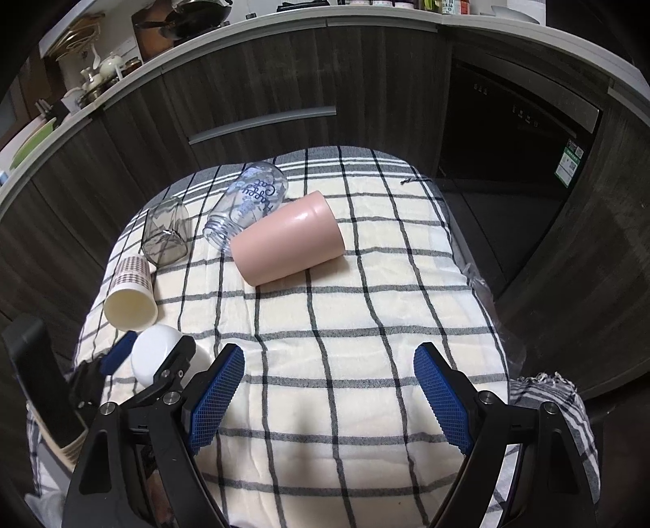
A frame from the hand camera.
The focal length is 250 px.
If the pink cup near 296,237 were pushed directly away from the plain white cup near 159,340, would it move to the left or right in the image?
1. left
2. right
2
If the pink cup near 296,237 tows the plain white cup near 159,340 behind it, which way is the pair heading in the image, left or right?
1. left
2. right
2
